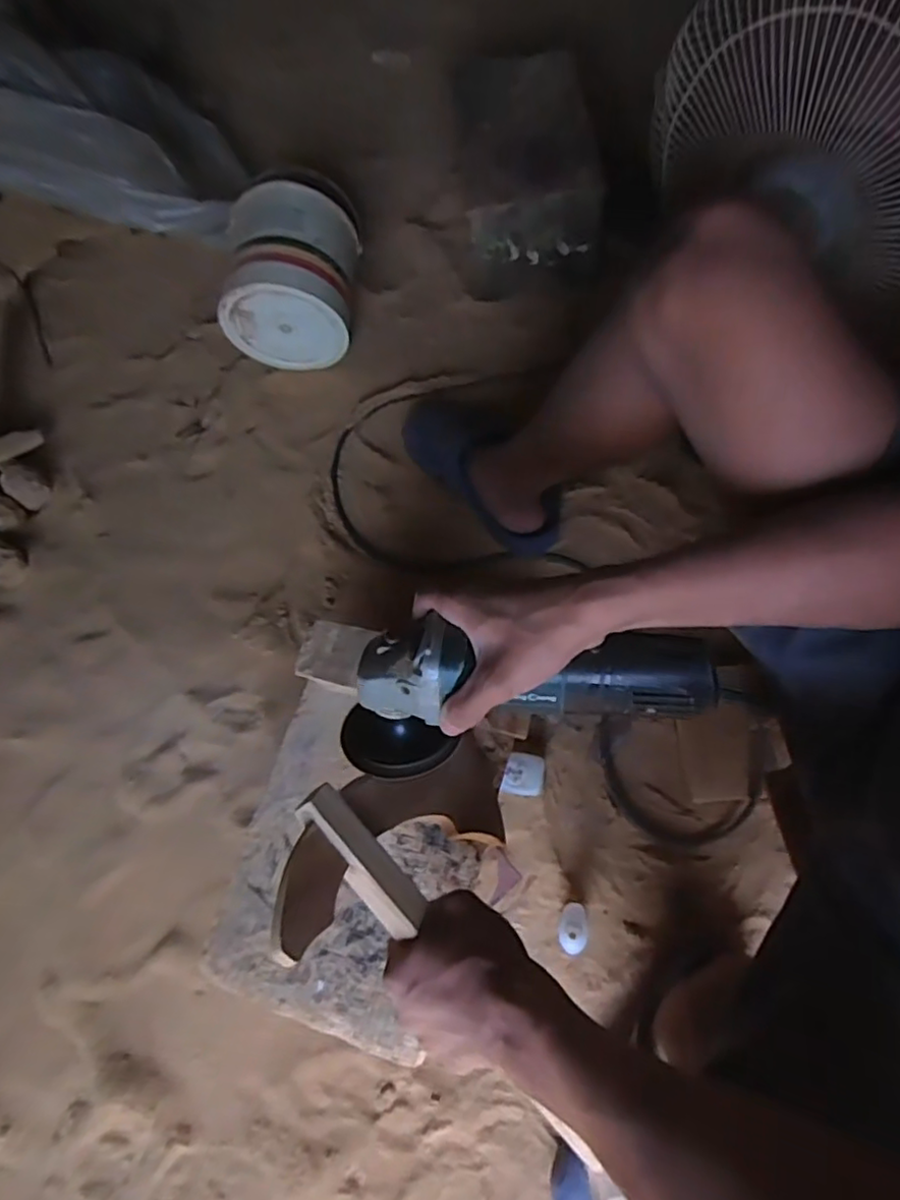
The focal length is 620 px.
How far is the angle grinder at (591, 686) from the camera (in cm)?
43.6
